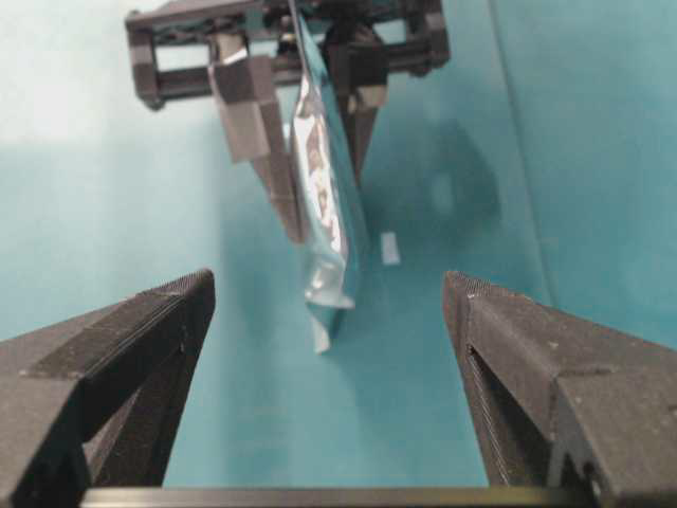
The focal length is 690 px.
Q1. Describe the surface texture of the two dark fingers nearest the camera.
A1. Fine and grainy

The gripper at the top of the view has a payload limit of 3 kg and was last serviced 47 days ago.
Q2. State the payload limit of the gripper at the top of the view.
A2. The payload limit of the top gripper is 3 kg.

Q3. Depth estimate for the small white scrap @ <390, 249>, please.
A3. 0.396 meters.

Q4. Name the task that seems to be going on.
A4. Passing a shiny strip-like item between grippers

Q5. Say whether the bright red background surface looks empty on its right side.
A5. The background is teal, not red.

